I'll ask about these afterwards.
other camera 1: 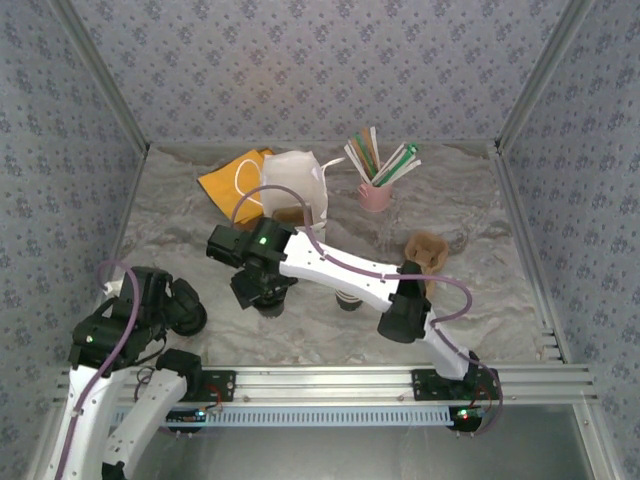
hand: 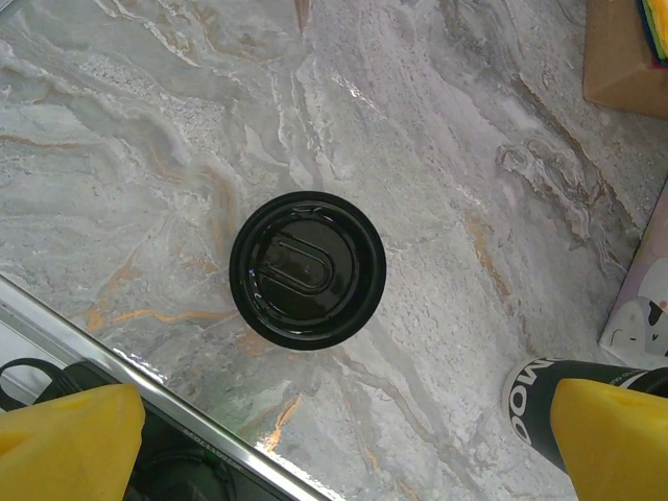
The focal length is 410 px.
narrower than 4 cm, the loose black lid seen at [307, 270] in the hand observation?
No.
